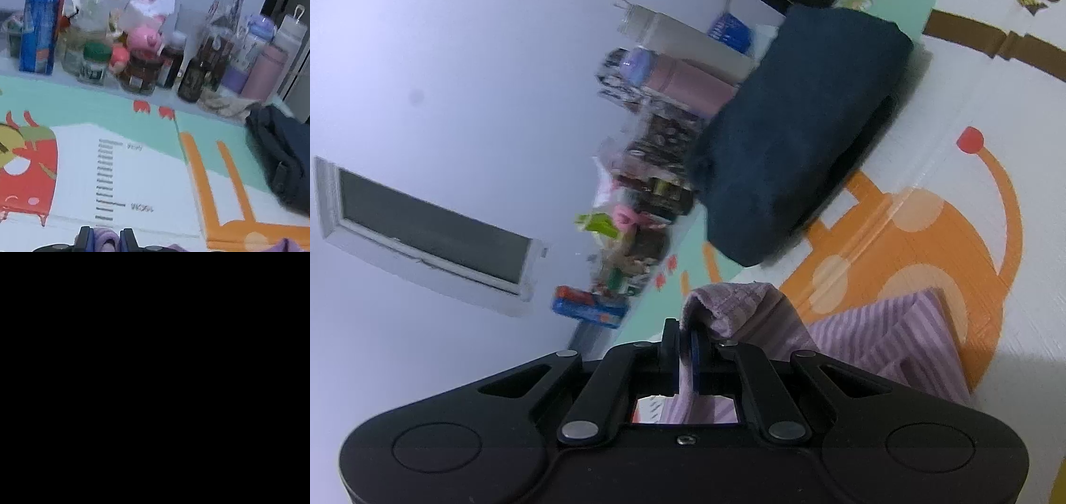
nearer the camera? the cartoon-print play mat at pixel 67,160 or the folded navy garment at pixel 308,164
Answer:
The cartoon-print play mat
how far is the folded navy garment at pixel 308,164 from the cartoon-print play mat at pixel 67,160 in real life
Answer:
37.7 centimeters
Tell which is farther away: pixel 290,188 or pixel 190,77.
Answer:
Pixel 190,77
Is distance camera to pixel 262,34 smaller than 200 centimeters? Return a boolean.
Answer:
True
Depth estimate for pixel 124,147, please.
Answer:
41.9 centimeters
Seen from the camera, which is farther off, pixel 264,69 or pixel 184,144?
Answer:
Pixel 264,69
